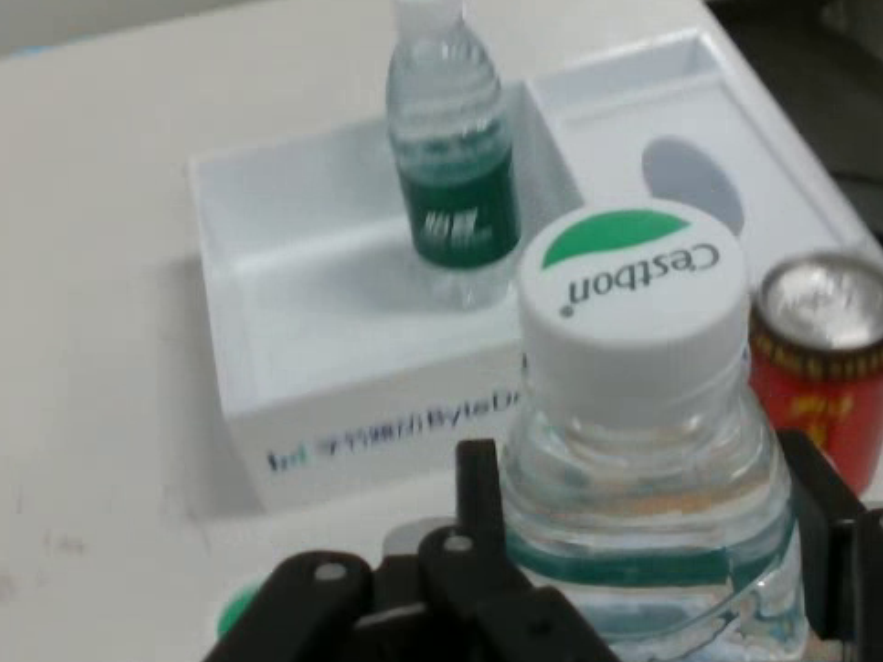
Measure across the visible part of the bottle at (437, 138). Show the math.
True size ≈ 5.6 cm
Opposite edges: (393, 147), (506, 124)
Size in the image = √((506 − 393)² + (147 − 124)²) = 115 px
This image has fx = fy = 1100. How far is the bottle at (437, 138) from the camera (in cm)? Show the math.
Depth = focal length × true size / size in the image = 1100 × 5.6 / 115 = 53.6 cm
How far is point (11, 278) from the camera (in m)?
0.677
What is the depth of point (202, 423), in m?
0.581
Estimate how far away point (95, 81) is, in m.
0.819
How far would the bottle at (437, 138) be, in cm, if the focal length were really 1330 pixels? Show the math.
Depth = focal length × true size / size in the image = 1330 × 5.6 / 115 = 64.8 cm
